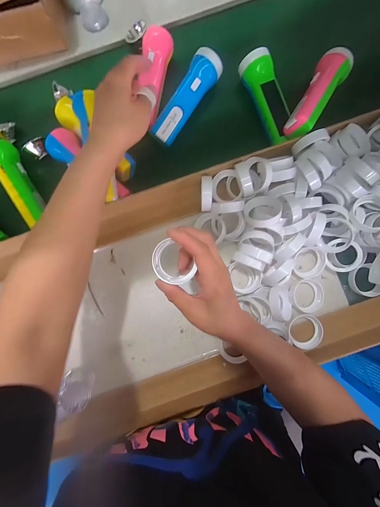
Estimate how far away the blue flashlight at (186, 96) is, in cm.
38.8
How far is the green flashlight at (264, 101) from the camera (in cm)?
38.2
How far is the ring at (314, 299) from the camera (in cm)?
36.8
